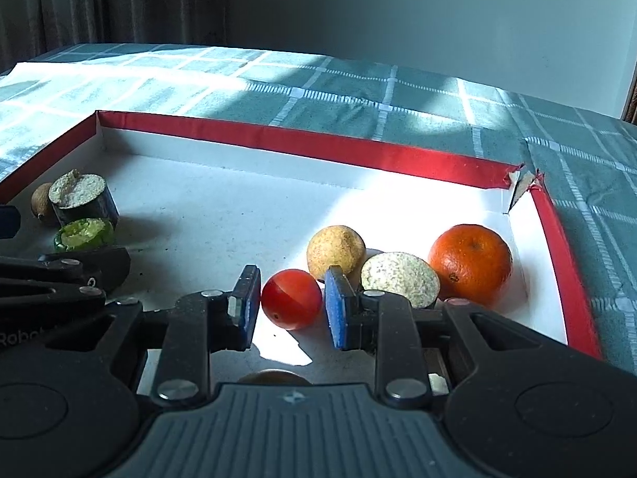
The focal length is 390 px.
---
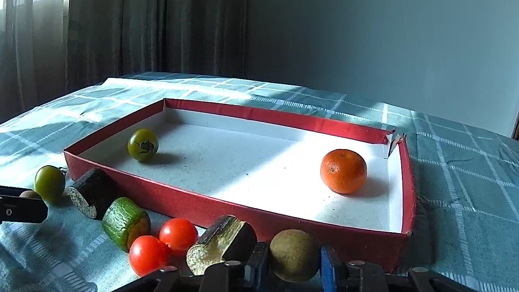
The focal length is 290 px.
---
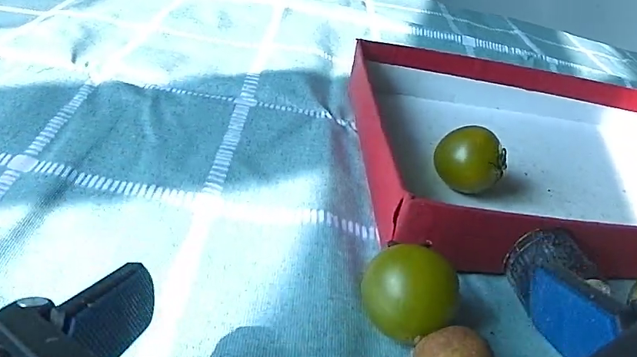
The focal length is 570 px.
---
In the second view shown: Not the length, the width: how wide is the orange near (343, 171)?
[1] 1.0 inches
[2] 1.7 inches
2
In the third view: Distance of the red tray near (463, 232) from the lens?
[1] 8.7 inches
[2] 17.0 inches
1
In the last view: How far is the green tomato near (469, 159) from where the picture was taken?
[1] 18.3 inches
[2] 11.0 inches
2
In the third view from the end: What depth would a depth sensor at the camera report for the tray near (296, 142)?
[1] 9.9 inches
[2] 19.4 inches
1
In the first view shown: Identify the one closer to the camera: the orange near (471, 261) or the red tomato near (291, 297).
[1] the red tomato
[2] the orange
1
